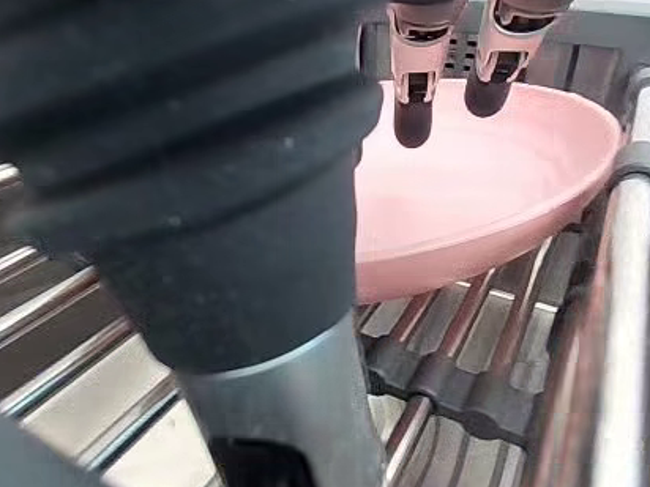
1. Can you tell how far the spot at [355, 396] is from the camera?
0.066 metres, roughly.
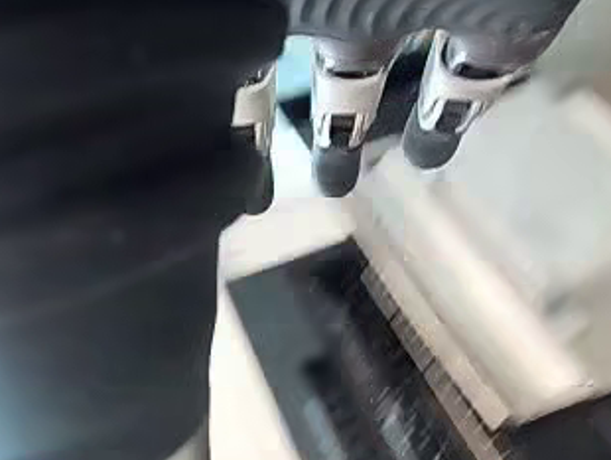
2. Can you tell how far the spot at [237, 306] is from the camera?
0.834 metres, roughly.
